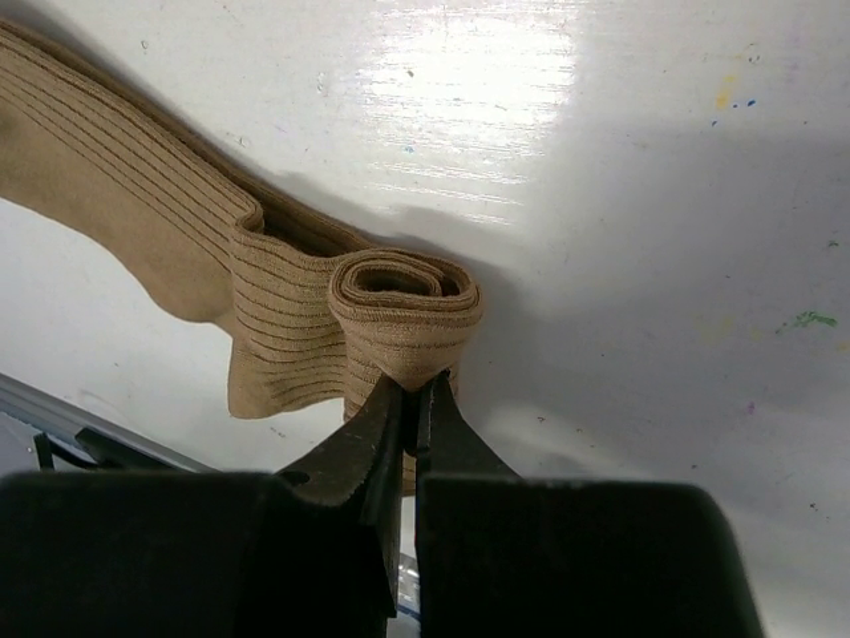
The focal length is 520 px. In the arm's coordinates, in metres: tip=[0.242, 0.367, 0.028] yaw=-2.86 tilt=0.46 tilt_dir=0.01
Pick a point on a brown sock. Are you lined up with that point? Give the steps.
Brown sock: at (120, 160)
Where the gripper would land: (443, 340)
Offset right in the image ≈ -0.106 m
Offset up in the image ≈ 0.042 m
Image right, in the arm's axes = (cos(yaw), sin(yaw)) = (cos(-2.86), sin(-2.86)) = (-0.961, -0.278)
Image up, in the arm's axes = (-sin(yaw), cos(yaw)) = (0.278, -0.961)
Move = offset right × image right + offset up × image up = -0.106 × (-0.961, -0.278) + 0.042 × (0.278, -0.961) = (0.114, -0.011) m
Goal = tip + move = (0.242, 0.367) + (0.114, -0.011) = (0.356, 0.356) m
Distance to move = √(0.114² + (-0.011)²) = 0.115 m
Lined up (within 0.02 m)? 0.115 ≥ 0.02, so no
